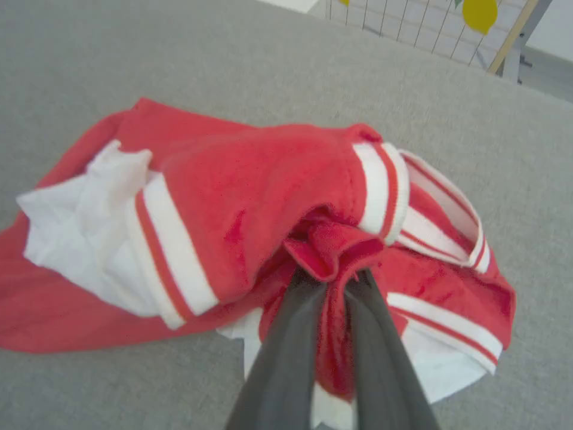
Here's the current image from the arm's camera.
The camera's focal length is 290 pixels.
point [509, 351]-to-point [42, 249] depth gap (cm): 2.6
farther of point [493, 273] and point [455, 154]: point [455, 154]
spatial distance point [453, 407] to point [493, 273] (cm): 7.6
3D distance between point [455, 154] and point [194, 110] (cm): 21.0
